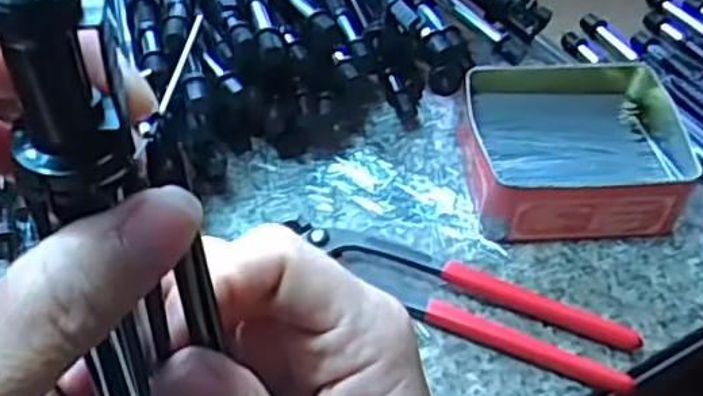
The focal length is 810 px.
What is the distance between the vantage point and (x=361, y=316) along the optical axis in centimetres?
20.5

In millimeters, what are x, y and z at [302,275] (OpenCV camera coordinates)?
(-12, 19, 200)

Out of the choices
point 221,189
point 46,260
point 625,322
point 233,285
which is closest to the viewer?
point 46,260

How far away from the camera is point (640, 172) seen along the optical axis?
493 millimetres

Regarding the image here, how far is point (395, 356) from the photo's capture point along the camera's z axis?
0.683ft

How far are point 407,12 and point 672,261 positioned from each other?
0.697 ft

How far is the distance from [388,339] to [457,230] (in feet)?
0.90

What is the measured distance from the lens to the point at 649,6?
26.18 inches

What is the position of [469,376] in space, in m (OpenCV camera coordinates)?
(0.060, 0.090, 0.414)

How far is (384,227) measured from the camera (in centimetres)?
47.4

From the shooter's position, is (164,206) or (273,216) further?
(273,216)

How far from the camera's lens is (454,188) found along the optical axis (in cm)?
49.6

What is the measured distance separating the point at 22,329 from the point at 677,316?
392 millimetres

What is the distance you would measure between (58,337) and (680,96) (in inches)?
20.84

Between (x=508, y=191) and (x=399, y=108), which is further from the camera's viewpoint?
(x=399, y=108)

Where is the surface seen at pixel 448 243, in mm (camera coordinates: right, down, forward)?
(56, 26, 470)

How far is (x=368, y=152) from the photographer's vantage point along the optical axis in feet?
1.69

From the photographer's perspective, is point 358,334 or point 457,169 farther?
point 457,169

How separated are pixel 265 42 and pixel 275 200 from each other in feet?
0.33

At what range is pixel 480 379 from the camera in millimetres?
413

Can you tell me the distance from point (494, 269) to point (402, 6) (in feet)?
0.56

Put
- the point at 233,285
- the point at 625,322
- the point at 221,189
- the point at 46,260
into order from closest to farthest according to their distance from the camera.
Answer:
the point at 46,260 < the point at 233,285 < the point at 625,322 < the point at 221,189

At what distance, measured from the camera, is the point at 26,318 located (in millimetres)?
129
